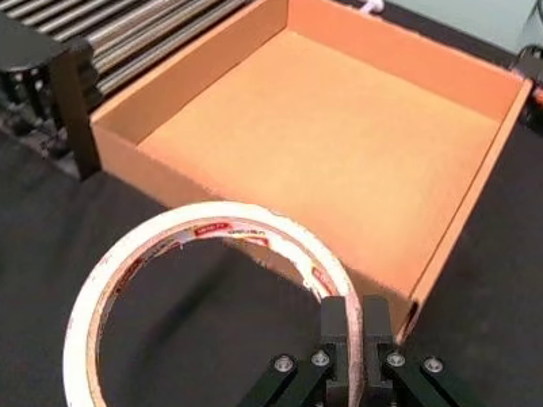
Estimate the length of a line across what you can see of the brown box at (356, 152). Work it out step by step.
Actual size ≈ 19.8 cm
Edge pixels: (173, 56), (469, 212)
Size in pixels = √((469 - 173)² + (212 - 56)²) = 335 px
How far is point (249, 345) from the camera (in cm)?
24.7
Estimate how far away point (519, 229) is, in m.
0.315
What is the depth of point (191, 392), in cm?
22.9
